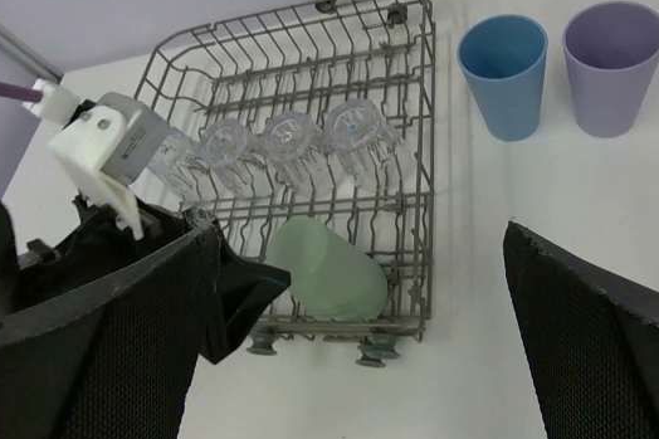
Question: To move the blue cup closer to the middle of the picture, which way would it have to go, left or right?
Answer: left

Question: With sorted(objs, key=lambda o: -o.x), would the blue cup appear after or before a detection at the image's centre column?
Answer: before

